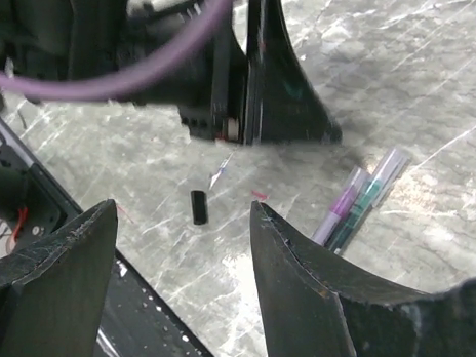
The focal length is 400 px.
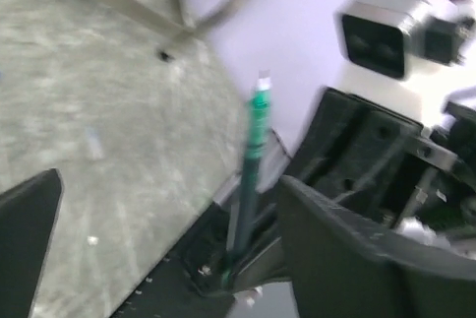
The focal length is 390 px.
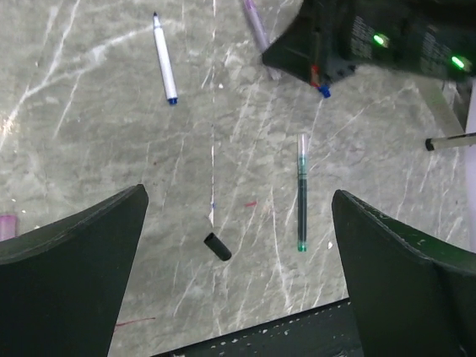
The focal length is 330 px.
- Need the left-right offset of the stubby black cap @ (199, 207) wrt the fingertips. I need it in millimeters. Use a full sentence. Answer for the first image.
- The side offset from the fingertips to the stubby black cap @ (199, 207) works out to 8 millimetres right.
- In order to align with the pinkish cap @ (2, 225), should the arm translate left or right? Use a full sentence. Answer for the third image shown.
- With the gripper as reference, the pinkish cap @ (2, 225) sits to the left.
